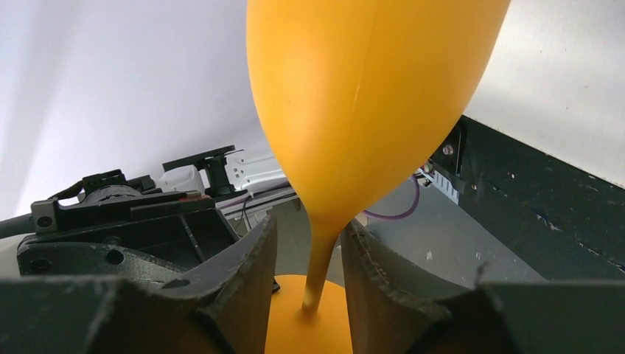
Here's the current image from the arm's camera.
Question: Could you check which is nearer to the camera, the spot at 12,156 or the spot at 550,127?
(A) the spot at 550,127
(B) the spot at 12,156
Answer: A

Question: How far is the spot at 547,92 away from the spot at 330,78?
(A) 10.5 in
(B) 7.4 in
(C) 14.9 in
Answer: A

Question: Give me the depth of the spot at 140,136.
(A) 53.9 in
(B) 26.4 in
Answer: B

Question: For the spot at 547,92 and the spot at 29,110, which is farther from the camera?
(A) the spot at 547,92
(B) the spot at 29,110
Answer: B

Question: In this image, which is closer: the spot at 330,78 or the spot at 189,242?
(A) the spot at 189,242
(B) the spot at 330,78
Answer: B

